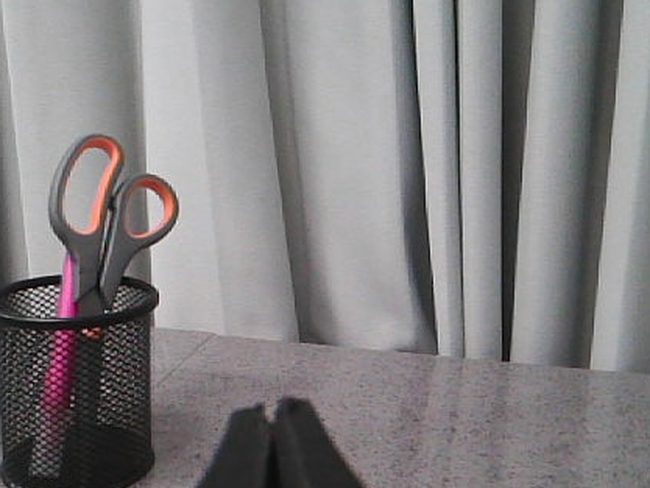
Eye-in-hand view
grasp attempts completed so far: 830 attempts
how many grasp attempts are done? 830 attempts
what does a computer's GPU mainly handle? graphics and parallel computation
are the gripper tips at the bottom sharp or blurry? blurry
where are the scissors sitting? The scissors are in the black mesh holder, next to a pink pen-like stick.
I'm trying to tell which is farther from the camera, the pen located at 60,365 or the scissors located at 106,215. The more distant is the scissors.
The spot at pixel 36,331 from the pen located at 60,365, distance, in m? ~0.021 m
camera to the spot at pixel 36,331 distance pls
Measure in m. Around 0.368 m.
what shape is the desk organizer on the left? round, like an open cylinder
